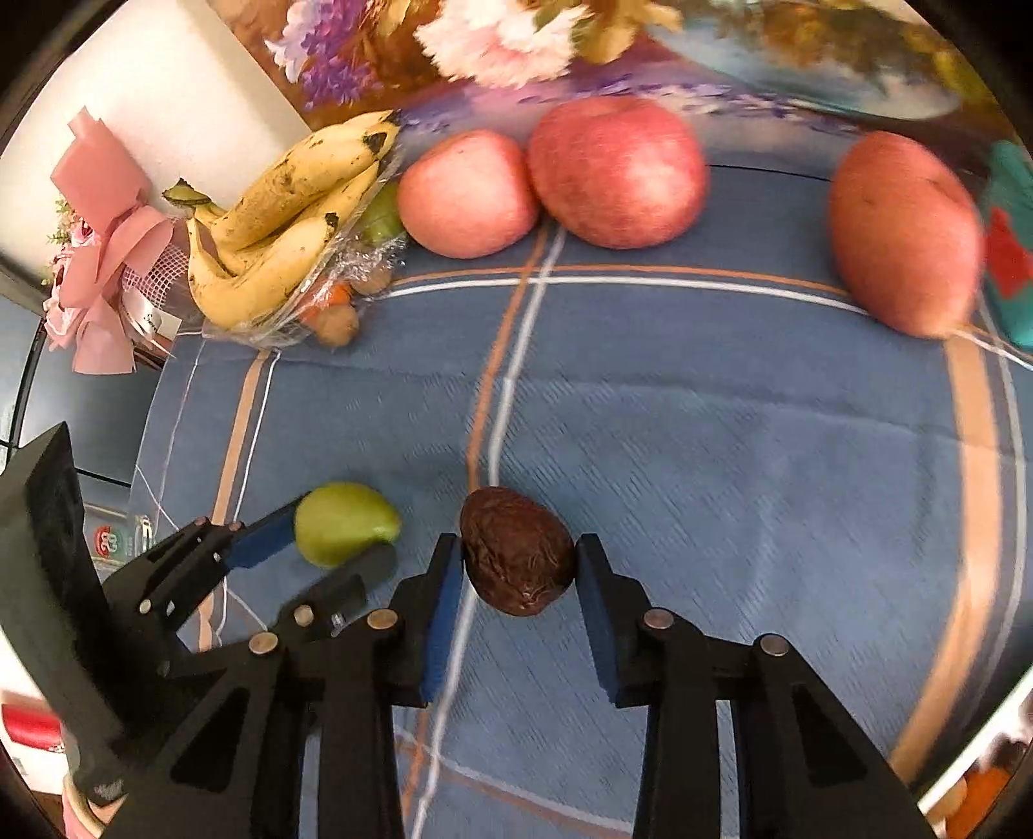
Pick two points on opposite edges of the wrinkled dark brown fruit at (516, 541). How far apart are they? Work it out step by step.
True span ≈ 3.8 cm
Edge pixels: (510, 490), (527, 616)
Apparent span = √((527 - 510)² + (616 - 490)²) = 127 px
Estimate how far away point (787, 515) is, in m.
0.106
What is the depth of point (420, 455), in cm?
17.1
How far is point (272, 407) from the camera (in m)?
0.237
